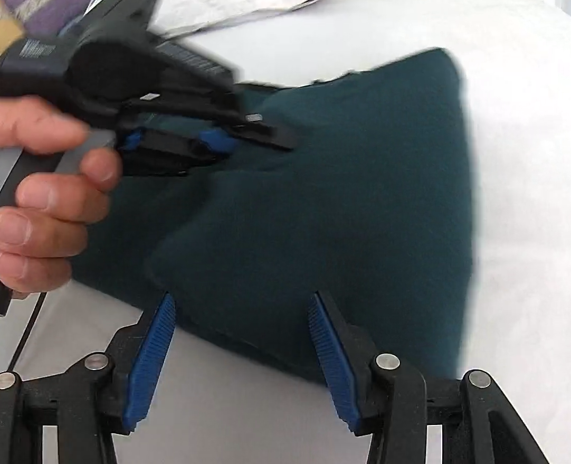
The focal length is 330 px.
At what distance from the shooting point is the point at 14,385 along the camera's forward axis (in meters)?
0.055

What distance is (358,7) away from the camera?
1.760 feet

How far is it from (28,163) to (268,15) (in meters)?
0.578

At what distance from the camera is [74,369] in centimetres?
6.5

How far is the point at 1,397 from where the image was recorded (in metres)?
0.049

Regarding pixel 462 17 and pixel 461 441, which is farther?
pixel 462 17

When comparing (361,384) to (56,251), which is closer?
(361,384)

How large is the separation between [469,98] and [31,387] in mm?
364

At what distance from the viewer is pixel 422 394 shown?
0.222ft

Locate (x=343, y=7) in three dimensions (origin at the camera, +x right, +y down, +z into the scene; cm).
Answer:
(13.1, -44.0, 53.5)

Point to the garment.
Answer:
(355, 204)

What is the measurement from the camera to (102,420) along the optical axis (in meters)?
0.055

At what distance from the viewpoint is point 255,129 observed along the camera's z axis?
0.180 meters

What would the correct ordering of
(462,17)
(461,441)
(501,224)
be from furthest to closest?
(462,17) → (501,224) → (461,441)

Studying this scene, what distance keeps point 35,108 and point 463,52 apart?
1.542ft

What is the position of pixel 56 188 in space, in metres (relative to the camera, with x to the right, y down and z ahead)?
(-0.099, -0.019, 0.117)

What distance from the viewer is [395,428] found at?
58 mm

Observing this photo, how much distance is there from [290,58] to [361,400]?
1.245ft
